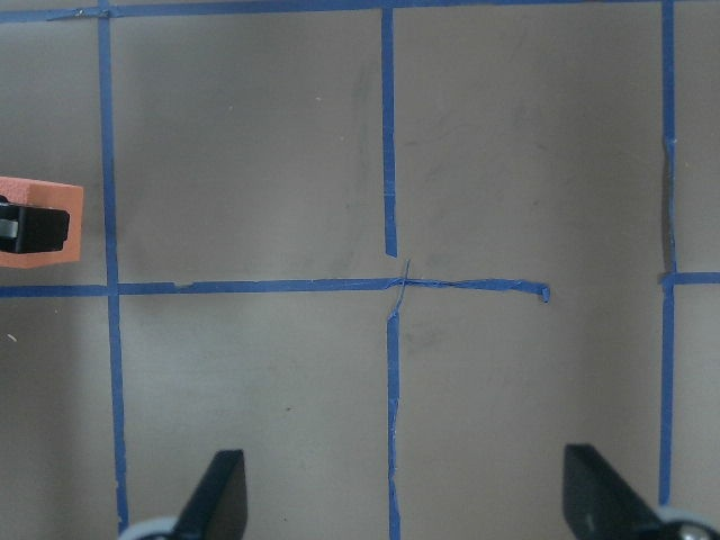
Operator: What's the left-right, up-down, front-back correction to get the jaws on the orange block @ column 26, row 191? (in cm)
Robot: 24.8 to the left; 9.2 up; 21.0 forward
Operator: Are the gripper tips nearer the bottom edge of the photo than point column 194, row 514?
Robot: no
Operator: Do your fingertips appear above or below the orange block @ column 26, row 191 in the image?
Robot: below
